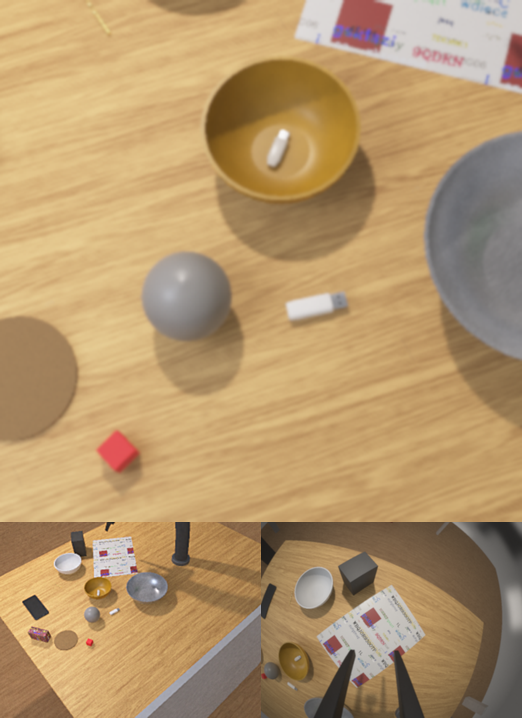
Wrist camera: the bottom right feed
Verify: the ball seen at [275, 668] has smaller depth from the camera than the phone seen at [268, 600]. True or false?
True

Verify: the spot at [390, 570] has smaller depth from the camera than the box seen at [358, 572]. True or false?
False

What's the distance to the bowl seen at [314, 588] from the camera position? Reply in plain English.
Around 270 mm.

